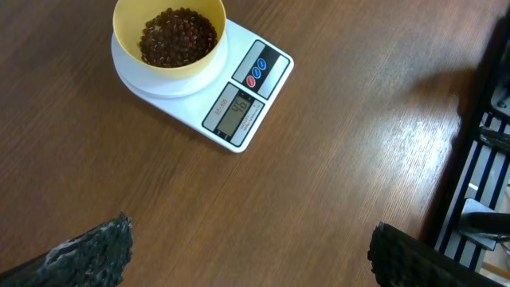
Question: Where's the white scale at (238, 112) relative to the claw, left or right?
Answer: Left

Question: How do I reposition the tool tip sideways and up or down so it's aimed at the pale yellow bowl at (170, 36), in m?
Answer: Left by 0.103 m, up by 0.052 m

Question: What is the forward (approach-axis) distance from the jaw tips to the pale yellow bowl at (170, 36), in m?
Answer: 0.266 m

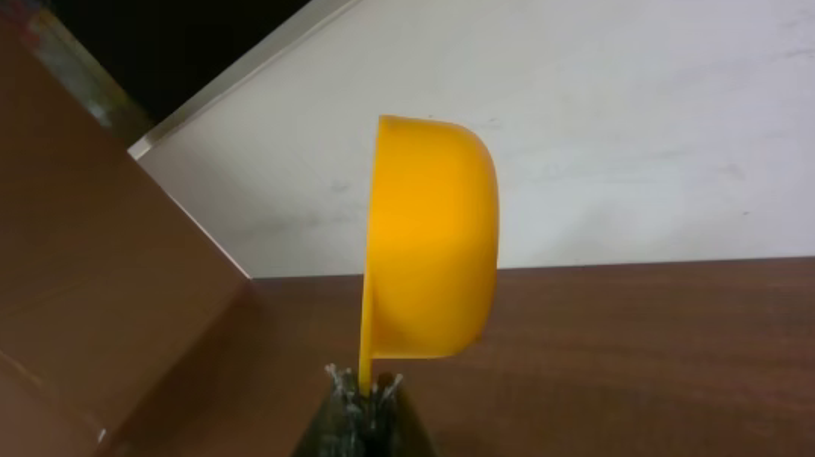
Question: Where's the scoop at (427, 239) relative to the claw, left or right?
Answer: Right

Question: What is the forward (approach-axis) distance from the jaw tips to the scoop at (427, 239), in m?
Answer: 0.012 m

